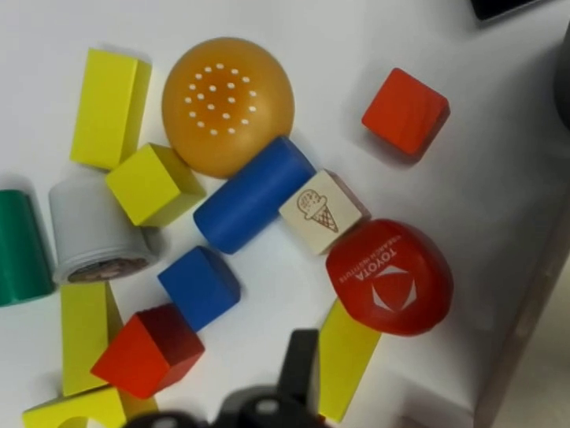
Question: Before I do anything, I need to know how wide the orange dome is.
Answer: Somewhere near 7 centimetres.

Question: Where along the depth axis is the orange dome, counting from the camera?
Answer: That's 28 centimetres.

